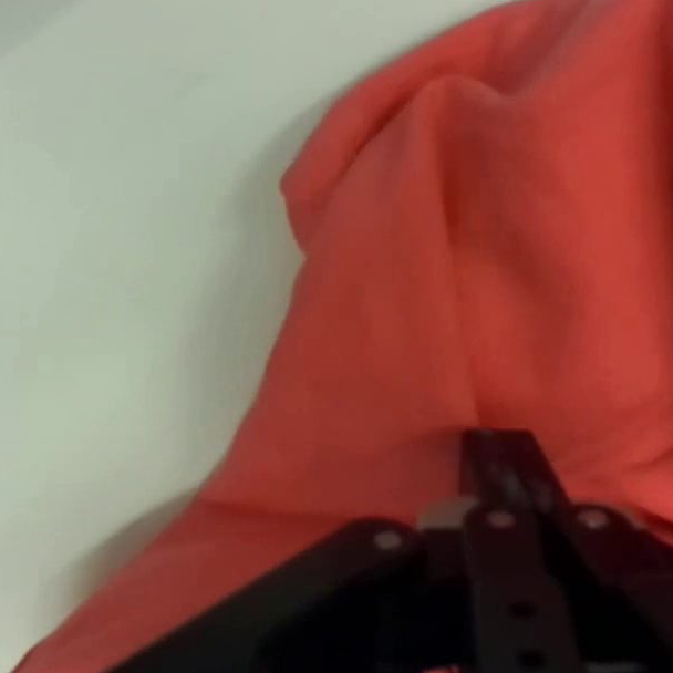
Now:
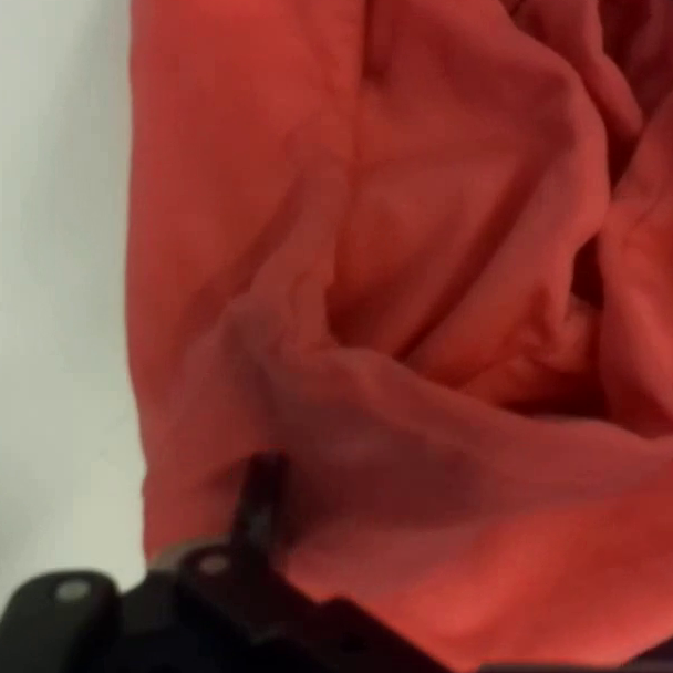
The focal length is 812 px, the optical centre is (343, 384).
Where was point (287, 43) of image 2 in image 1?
hidden
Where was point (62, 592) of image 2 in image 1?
on the gripper
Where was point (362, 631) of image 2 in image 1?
on the gripper
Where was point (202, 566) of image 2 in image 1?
on the gripper
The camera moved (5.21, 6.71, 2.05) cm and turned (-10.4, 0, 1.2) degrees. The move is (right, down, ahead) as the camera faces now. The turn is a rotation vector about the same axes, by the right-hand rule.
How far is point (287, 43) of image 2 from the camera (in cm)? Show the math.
In image 1: hidden, so can't triangulate
Depth ≈ 17.5 cm
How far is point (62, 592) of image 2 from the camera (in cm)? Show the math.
In image 1: it moves with the camera, so can't triangulate
Depth ≈ 10.6 cm
